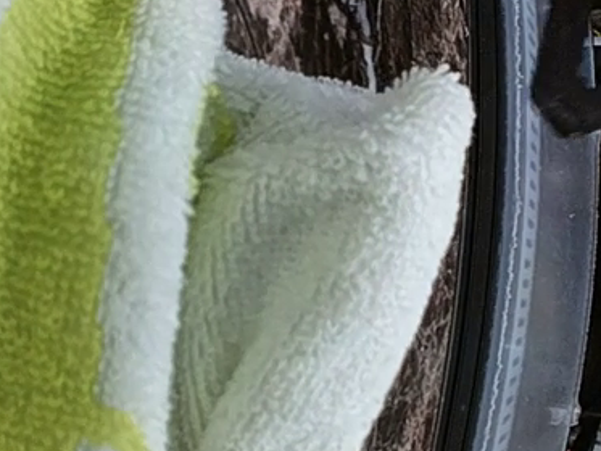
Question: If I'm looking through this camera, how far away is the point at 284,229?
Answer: It's about 68 millimeters away.

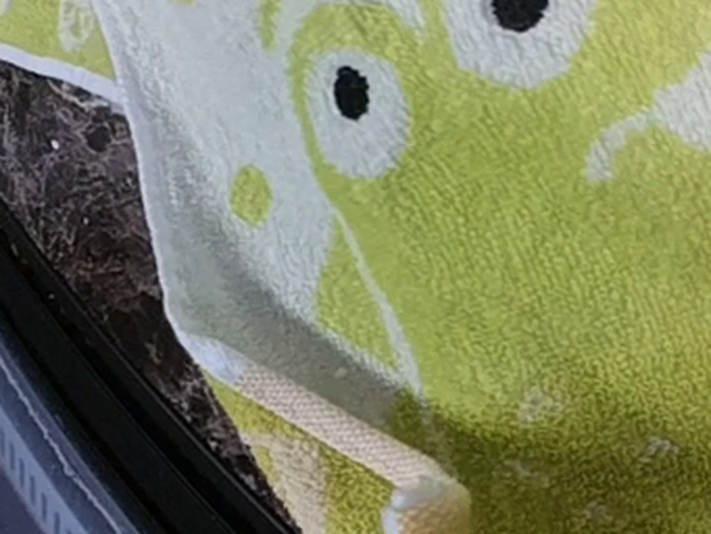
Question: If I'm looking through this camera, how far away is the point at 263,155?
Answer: It's about 143 millimeters away.

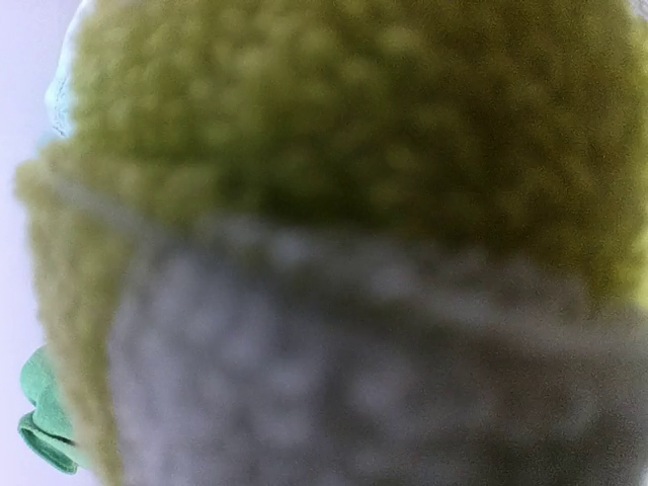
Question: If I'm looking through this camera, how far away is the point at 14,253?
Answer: It's about 250 millimeters away.

